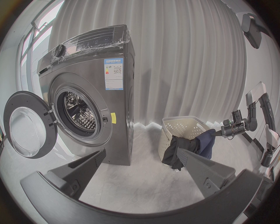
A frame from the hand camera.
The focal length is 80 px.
> Are the camera and the washing machine @ <87, 96> separated by more than 0.14 m?
yes
> Are the camera and the point at <79, 99> separated by more than 1 m?
no
> Are the camera and the point at <86, 111> separated by more than 0.9 m?
no
> Are the camera and the point at <109, 127> separated by more than 0.1 m?
yes
> Are the camera and the point at <180, 133> separated by more than 1.2 m?
no
